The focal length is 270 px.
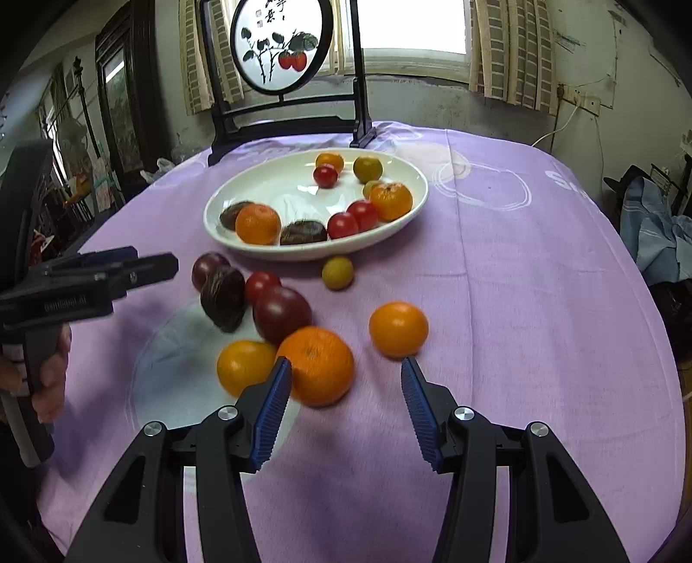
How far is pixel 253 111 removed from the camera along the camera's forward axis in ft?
1.500

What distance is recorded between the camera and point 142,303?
0.722ft

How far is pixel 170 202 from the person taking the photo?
373 mm

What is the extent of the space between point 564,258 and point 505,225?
0.077 m

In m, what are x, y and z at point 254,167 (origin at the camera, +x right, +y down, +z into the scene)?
(-0.135, -0.184, 0.339)

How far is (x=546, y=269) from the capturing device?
203 mm

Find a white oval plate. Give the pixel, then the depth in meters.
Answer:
(216, 216), 0.267 meters

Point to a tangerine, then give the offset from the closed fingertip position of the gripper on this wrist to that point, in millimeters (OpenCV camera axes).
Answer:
(318,366), offset (-16, 0, 4)

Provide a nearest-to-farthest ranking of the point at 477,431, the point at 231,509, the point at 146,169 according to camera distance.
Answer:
the point at 231,509, the point at 477,431, the point at 146,169

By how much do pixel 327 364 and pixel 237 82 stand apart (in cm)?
131.4

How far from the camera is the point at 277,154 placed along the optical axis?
447 mm

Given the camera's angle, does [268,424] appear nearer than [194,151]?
Yes

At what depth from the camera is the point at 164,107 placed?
1.013 meters

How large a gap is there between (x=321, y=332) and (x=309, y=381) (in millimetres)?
30

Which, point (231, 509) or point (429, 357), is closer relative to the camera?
point (231, 509)

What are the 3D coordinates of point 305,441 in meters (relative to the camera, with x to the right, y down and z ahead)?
(-0.024, 0.084, 0.136)

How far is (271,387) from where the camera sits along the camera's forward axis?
0.094m

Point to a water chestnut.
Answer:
(222, 298)

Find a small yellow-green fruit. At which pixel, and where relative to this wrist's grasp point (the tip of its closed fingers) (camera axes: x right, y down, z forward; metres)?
[337, 272], offset (-0.009, -0.053, 0.074)

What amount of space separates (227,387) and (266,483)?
0.198 feet

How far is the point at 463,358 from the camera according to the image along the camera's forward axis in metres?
0.161
